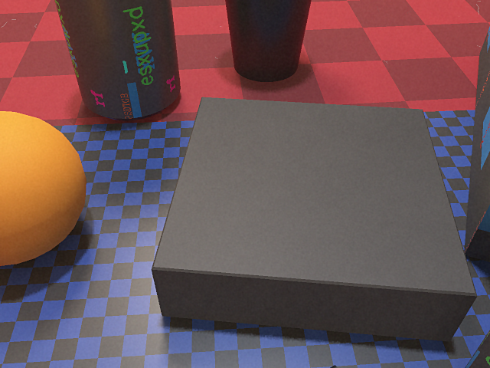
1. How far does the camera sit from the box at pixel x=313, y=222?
about 0.203 m
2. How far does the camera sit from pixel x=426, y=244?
about 0.195 m
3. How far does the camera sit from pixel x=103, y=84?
about 0.291 m
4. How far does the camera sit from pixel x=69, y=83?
about 0.352 m
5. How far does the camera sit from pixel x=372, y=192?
about 0.216 m
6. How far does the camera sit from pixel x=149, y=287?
about 0.222 m
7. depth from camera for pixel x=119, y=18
about 0.263 m
